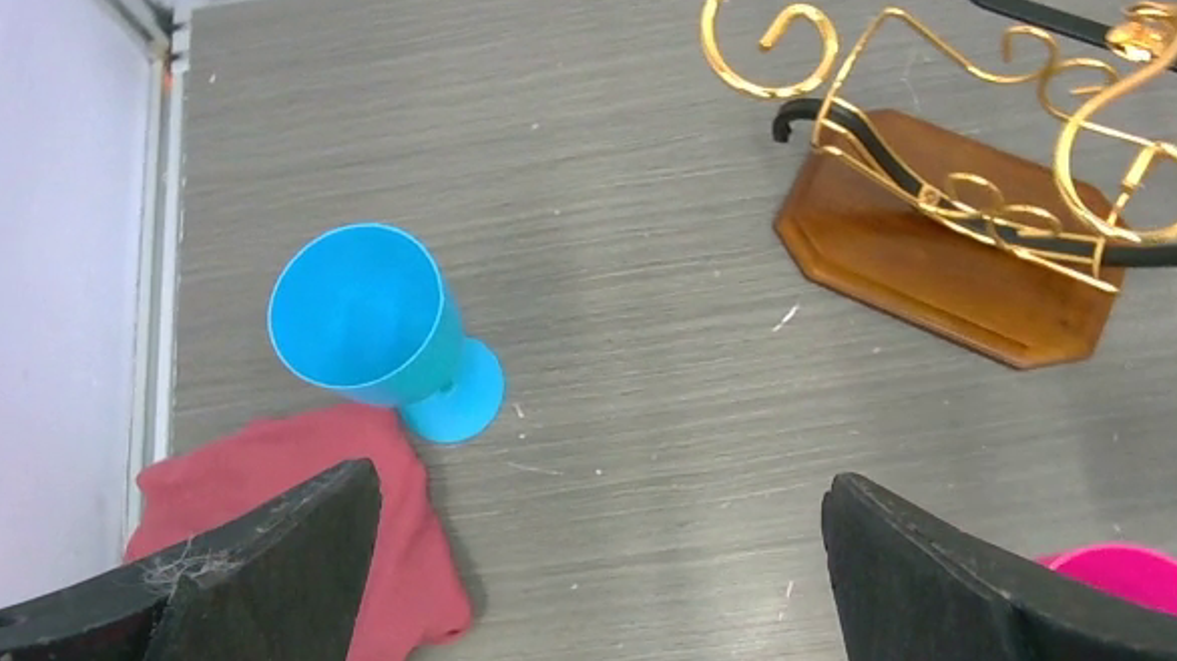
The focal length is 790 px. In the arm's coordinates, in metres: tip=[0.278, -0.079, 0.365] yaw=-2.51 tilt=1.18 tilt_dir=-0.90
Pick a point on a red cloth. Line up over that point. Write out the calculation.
Red cloth: pixel (201, 489)
Spot straight below the gripper: (661, 584)
Error right in the image ≈ -0.293 m
Error up in the image ≈ 0.056 m
Image right, in the arm's axes = (cos(yaw), sin(yaw)) = (cos(-2.51), sin(-2.51)) = (-0.807, -0.590)
Image up, in the arm's axes = (-sin(yaw), cos(yaw)) = (0.590, -0.807)
Move = error right * image right + error up * image up = -0.293 * (-0.807, -0.590) + 0.056 * (0.590, -0.807) = (0.269, 0.128) m
New position = tip + move = (0.278, -0.079) + (0.269, 0.128) = (0.547, 0.049) m
Distance to move = sqrt(0.269^2 + 0.128^2) = 0.298 m
Lined up already (within 0.02 m)? 0.298 >= 0.02, so no
